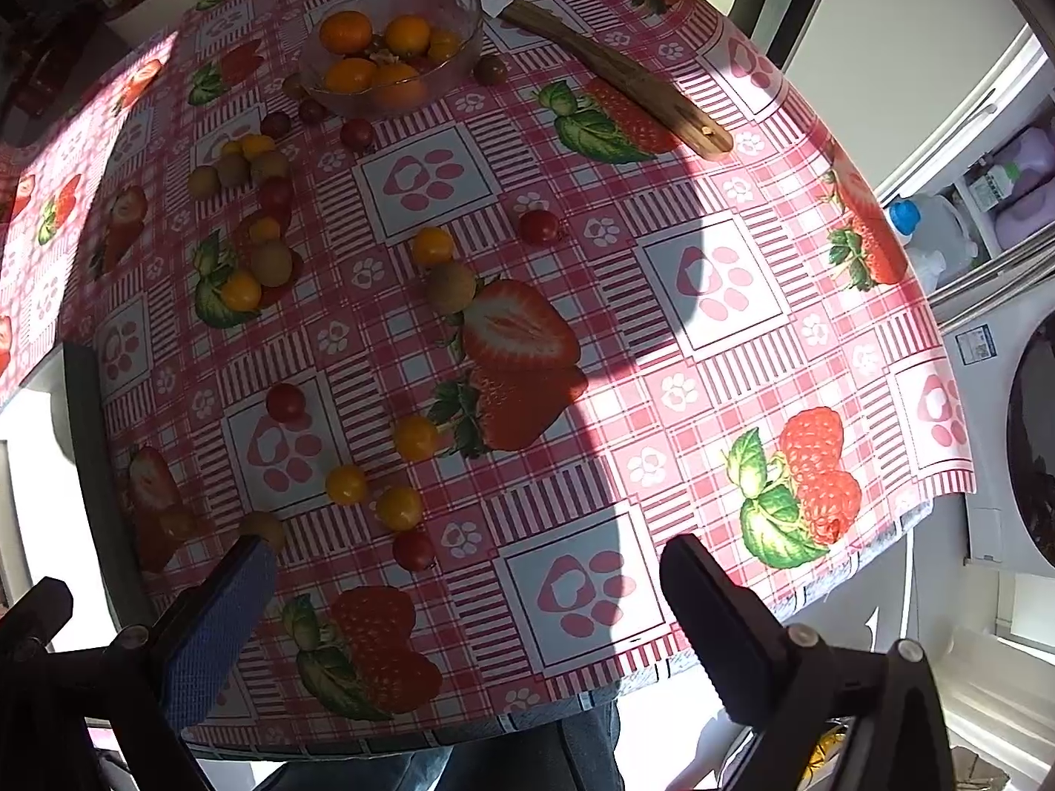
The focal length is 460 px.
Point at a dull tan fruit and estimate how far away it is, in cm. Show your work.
Location: (450, 282)
Opposite edges: (426, 288), (476, 288)
Apparent size = 476 − 426 = 50 px
Actual size ≈ 2.5 cm
Depth = focal length × actual size ÷ apparent size = 460 × 2.5 ÷ 50 = 23.0 cm
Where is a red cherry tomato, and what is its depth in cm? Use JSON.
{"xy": [285, 399], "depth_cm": 22.8}
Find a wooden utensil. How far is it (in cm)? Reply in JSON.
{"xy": [615, 68], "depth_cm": 22.9}
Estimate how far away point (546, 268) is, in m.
0.229
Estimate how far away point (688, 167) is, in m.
0.223
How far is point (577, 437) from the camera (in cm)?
21.7
